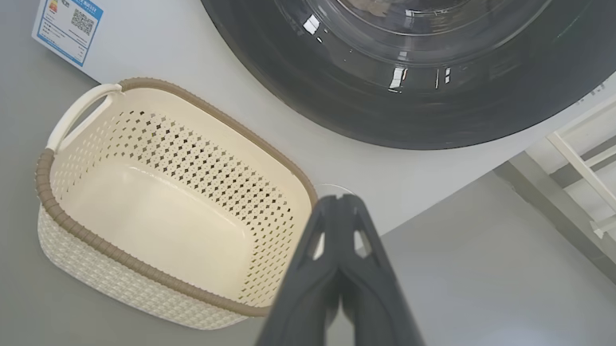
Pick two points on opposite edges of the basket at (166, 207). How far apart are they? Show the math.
Actual size ≈ 23.0 cm
Edges: (120, 300), (216, 109)
Size in pixels = √((216 - 120)² + (300 - 109)²) = 214 px
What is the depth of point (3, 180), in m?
0.397
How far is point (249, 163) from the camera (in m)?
0.521
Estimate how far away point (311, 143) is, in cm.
53.2
